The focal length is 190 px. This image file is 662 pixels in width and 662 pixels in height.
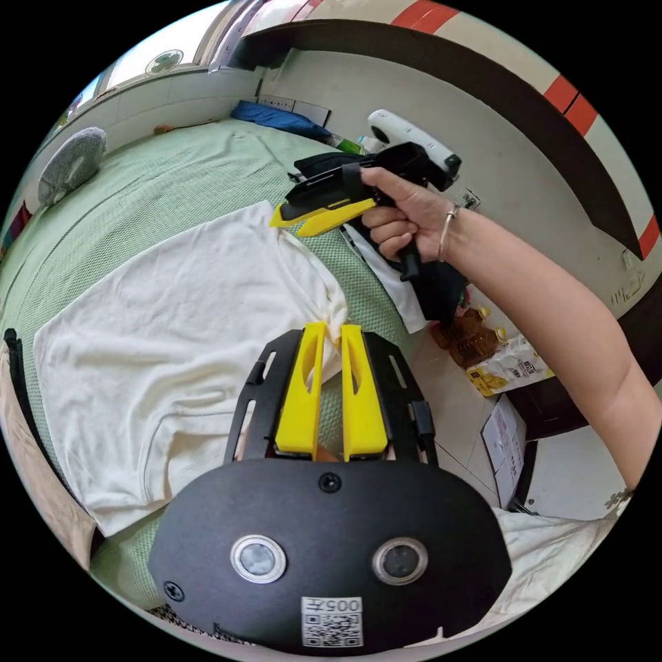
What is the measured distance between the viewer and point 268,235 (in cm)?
27.3

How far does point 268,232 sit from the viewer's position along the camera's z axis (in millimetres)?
274

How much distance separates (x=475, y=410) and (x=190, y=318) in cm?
145.9

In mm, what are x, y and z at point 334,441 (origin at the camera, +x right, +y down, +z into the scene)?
(1, 136, 229)

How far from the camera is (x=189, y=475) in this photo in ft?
0.45

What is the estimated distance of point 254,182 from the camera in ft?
1.12

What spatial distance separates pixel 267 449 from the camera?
0.06 meters

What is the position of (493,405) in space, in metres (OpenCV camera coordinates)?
(1.187, 0.519, 1.095)

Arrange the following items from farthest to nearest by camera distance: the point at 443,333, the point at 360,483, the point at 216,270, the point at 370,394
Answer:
the point at 443,333 → the point at 216,270 → the point at 370,394 → the point at 360,483

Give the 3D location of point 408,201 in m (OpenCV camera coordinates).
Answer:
(0.075, -0.134, 0.159)

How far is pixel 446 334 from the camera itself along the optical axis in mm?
1018

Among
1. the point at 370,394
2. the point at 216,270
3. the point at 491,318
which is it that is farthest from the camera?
the point at 491,318

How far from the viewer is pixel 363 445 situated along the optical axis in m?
0.06

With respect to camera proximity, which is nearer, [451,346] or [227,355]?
[227,355]

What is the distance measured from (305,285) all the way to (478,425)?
1394 mm

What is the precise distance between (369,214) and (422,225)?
0.195ft

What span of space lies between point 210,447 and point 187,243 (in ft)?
0.94

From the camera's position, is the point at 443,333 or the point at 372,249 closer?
the point at 372,249

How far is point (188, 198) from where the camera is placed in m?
0.26

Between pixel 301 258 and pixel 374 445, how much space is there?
257mm

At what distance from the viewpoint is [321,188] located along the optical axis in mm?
165

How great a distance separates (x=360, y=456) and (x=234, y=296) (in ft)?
0.78

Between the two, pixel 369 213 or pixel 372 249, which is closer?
pixel 369 213
